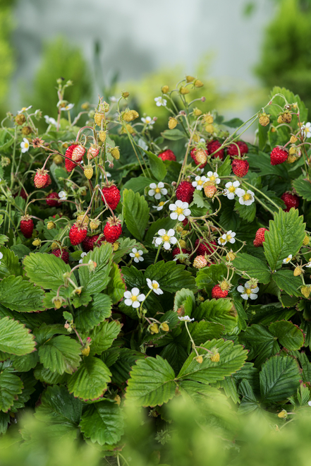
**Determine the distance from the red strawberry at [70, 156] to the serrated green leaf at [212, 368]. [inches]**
6.7 inches

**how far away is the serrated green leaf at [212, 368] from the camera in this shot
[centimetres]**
32.4 centimetres

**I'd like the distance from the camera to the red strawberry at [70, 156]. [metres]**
0.369 metres

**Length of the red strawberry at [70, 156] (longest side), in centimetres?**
1.9 centimetres

